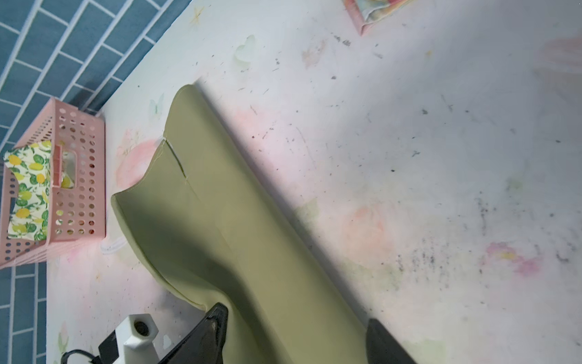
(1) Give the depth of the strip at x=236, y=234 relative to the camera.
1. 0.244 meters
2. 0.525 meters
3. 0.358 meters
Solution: 1
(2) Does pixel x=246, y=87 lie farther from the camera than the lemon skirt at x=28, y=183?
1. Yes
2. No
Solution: 2
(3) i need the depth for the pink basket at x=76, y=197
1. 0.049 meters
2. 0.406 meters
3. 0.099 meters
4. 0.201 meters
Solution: 2
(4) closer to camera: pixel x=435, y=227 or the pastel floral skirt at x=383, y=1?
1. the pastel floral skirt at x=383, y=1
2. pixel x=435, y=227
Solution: 2
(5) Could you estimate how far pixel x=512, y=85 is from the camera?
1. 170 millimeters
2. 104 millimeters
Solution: 1
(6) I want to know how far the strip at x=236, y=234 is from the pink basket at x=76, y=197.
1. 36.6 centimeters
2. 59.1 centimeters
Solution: 1
